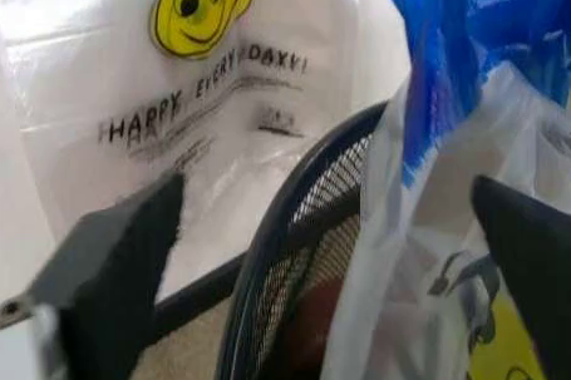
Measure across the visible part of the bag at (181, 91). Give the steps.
Real size ≈ 28.8 cm
Endpoints: (13, 91), (348, 91)
Size in pixels = 348 − 13 = 335 px
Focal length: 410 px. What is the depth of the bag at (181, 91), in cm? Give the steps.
Depth = focal length × real size / size in pixels = 410 × 28.8 / 335 = 35.2 cm
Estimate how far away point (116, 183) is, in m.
0.350
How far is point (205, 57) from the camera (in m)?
0.371
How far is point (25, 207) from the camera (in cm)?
35.2
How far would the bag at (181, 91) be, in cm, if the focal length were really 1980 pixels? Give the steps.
Depth = focal length × real size / size in pixels = 1980 × 28.8 / 335 = 170.2 cm
